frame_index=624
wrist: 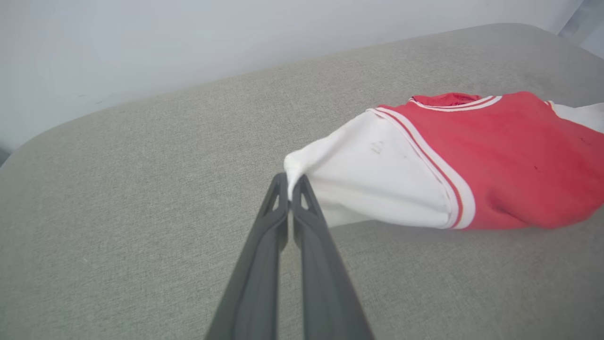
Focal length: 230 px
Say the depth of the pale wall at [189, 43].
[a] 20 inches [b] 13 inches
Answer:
[a] 20 inches
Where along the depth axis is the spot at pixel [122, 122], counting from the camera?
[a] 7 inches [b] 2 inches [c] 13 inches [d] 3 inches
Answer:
[c] 13 inches
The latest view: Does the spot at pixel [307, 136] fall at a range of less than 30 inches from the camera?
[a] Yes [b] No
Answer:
[a] Yes
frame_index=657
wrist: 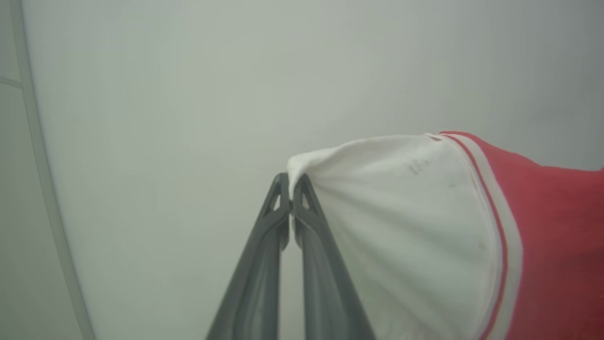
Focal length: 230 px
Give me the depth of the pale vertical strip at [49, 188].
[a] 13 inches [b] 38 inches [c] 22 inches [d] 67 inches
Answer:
[c] 22 inches
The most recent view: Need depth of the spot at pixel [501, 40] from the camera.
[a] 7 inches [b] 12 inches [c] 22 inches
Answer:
[c] 22 inches
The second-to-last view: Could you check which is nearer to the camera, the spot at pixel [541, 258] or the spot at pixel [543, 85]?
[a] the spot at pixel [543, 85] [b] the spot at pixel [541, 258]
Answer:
[b] the spot at pixel [541, 258]
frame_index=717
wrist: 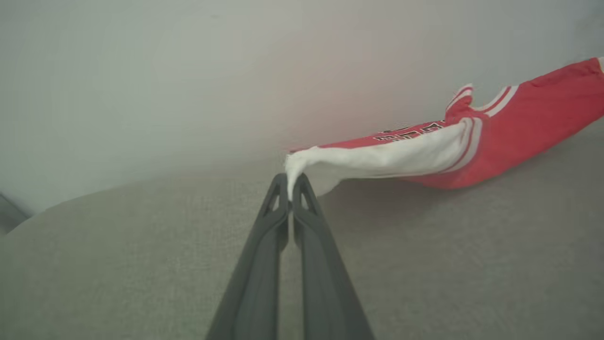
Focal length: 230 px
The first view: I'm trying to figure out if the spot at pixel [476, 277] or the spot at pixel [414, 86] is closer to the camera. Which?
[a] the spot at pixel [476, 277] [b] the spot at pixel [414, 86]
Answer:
[a] the spot at pixel [476, 277]
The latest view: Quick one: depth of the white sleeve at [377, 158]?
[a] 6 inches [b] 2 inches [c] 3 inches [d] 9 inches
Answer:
[a] 6 inches
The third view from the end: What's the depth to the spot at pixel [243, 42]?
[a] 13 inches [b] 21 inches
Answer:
[b] 21 inches
